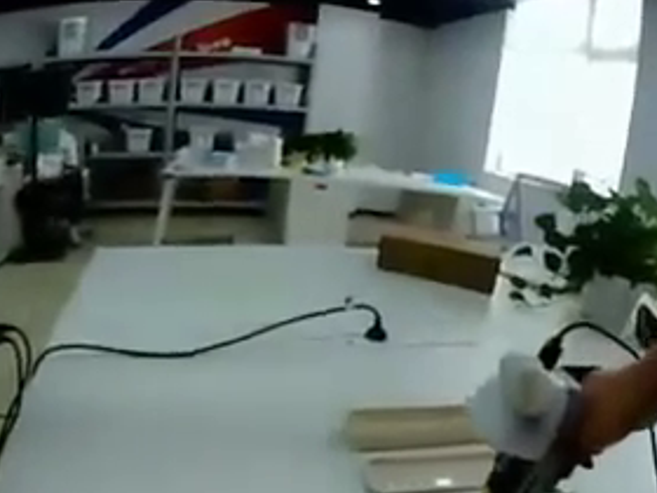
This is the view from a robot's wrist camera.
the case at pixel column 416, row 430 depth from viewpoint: 0.55 m
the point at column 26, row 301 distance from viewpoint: 2.94 m
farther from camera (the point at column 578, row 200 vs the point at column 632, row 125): the point at column 632, row 125
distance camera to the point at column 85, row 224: 4.78 m
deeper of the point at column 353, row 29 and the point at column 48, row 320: the point at column 353, row 29
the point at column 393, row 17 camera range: 6.02 m
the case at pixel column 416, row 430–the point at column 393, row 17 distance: 6.41 m
